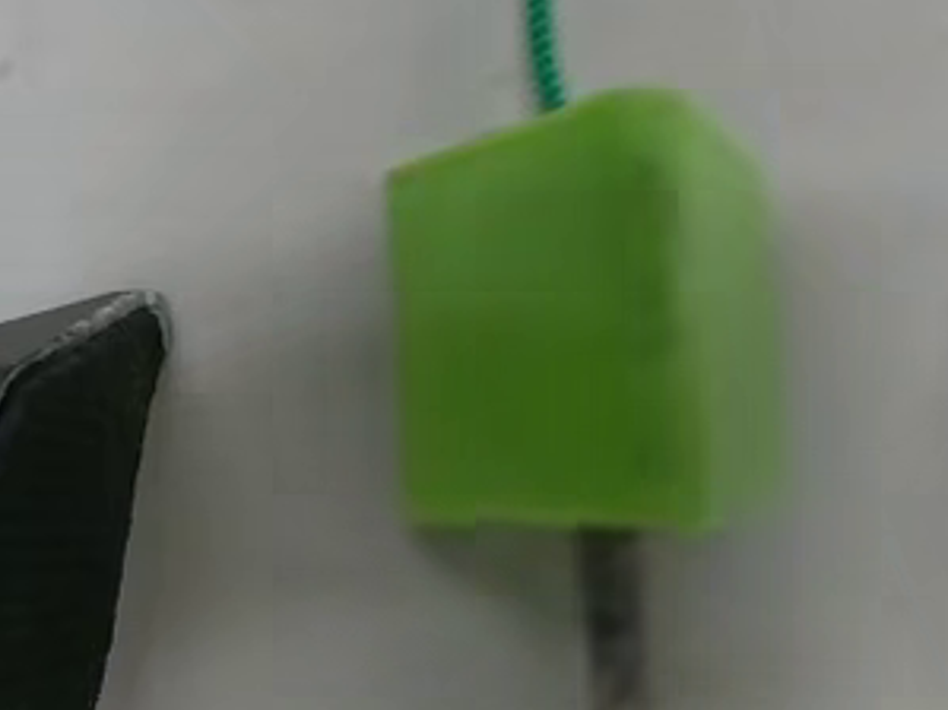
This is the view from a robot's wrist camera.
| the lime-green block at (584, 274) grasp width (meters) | 0.03 |
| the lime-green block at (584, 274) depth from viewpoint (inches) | 3 |
